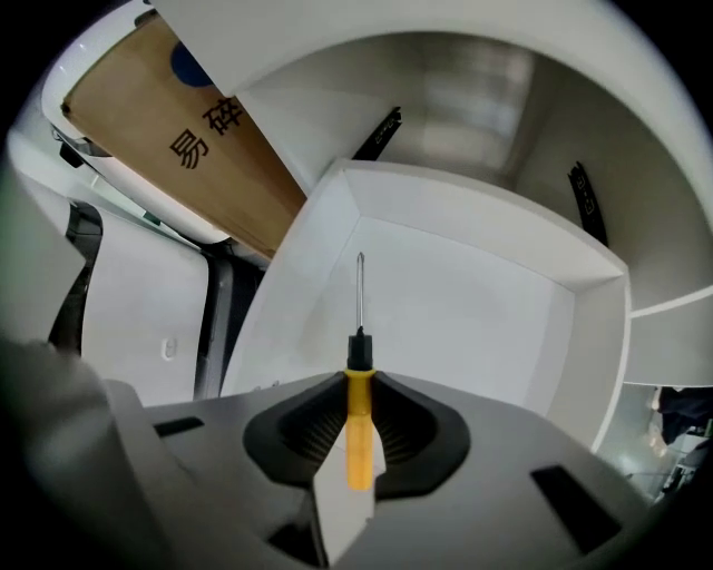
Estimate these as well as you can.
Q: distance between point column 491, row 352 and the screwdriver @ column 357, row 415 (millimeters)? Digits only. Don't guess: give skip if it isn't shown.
142
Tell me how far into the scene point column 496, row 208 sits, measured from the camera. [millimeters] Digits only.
114
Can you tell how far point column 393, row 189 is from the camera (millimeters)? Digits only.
149
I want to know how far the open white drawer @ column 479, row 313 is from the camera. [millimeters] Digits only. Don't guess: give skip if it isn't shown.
150
